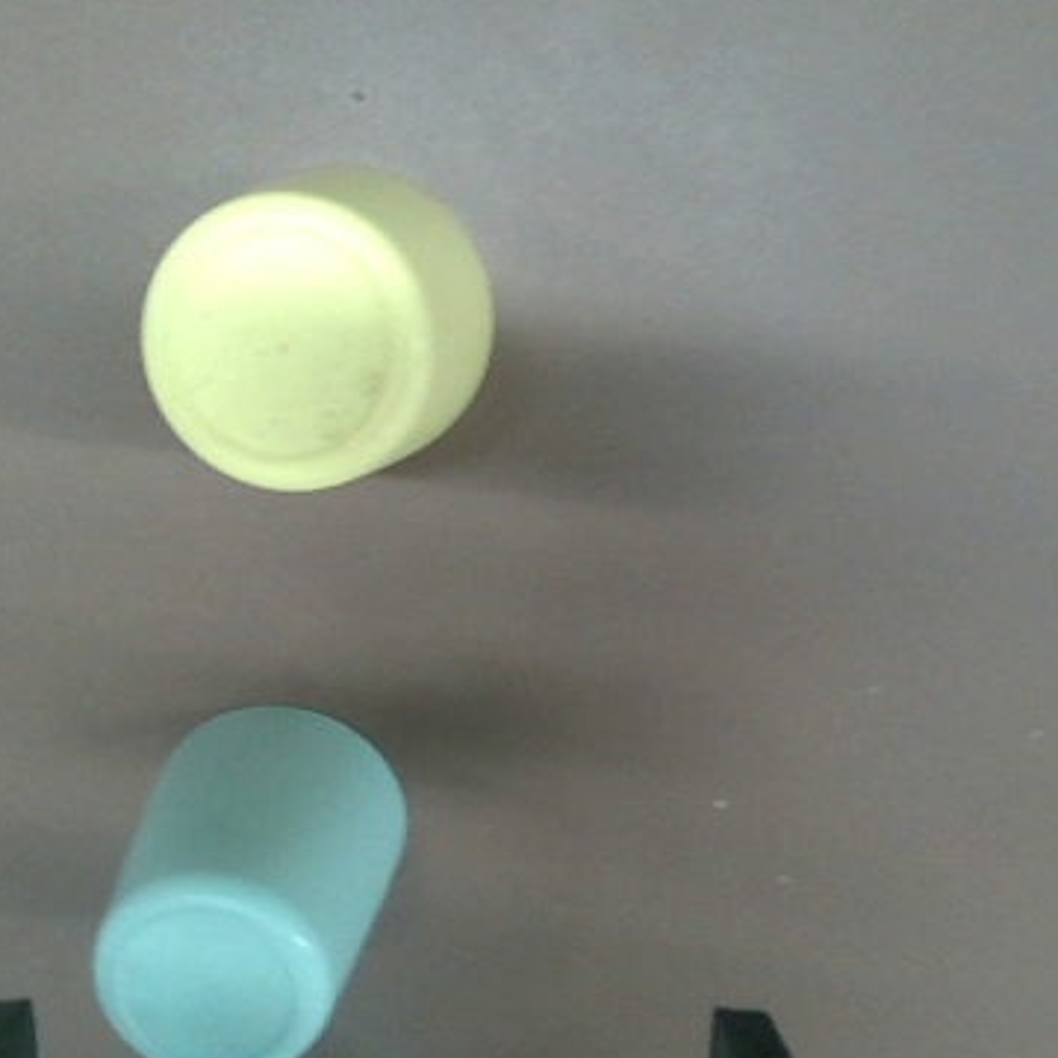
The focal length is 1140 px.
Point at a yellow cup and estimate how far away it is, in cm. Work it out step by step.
Pixel: (319, 313)
Opposite edges: (260, 189), (375, 469)
Size in the image = sqrt((375 - 260)**2 + (469 - 189)**2) = 303 px
Actual size ~ 5.6 cm
Depth = focal length * actual size / size in the image = 1140 * 5.6 / 303 = 21.1 cm
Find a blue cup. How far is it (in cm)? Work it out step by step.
Pixel: (272, 829)
Opposite edges: (134, 844), (362, 942)
Size in the image = sqrt((362 - 134)**2 + (942 - 844)**2) = 248 px
Actual size ~ 6.1 cm
Depth = focal length * actual size / size in the image = 1140 * 6.1 / 248 = 28.0 cm
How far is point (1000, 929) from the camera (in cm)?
34.3
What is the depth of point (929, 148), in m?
0.276
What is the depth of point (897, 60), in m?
0.270
